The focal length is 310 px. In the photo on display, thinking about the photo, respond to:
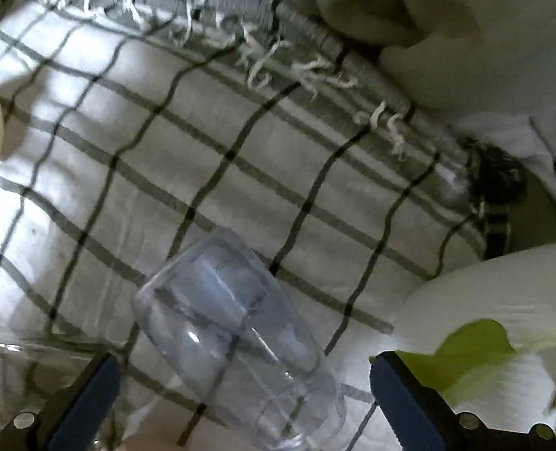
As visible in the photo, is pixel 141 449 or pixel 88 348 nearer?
pixel 141 449

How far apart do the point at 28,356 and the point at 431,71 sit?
0.313m

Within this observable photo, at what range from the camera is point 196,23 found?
0.202 metres

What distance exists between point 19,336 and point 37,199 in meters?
0.095

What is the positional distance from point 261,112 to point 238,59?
0.050m

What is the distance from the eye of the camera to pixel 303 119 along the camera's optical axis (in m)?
0.223

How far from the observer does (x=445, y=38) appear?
0.418 feet

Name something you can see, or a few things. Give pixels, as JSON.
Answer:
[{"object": "clear glass", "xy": [36, 374]}, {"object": "clear plastic cup", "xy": [240, 349]}]

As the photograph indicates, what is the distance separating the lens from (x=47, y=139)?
174mm

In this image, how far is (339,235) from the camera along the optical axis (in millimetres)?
218

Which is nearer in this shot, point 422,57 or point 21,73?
point 422,57

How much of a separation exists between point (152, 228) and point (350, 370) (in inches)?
6.56

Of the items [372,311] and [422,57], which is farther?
[372,311]

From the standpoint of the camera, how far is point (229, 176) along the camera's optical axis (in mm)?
204

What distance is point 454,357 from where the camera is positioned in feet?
0.329

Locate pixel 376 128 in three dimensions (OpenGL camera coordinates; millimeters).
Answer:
(78, 77, -230)

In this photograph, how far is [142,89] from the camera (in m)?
0.198

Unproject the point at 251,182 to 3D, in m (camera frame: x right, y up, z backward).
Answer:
(-0.017, 0.029, -0.207)
